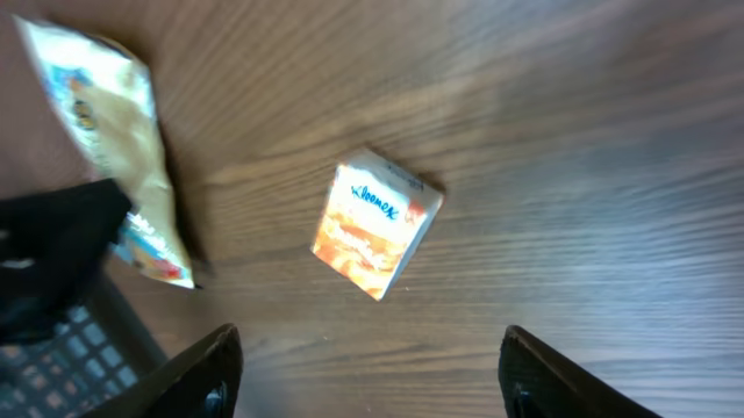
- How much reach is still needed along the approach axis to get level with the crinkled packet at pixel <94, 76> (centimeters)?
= 18.7
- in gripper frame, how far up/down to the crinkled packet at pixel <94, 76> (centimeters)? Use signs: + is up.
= 4.8
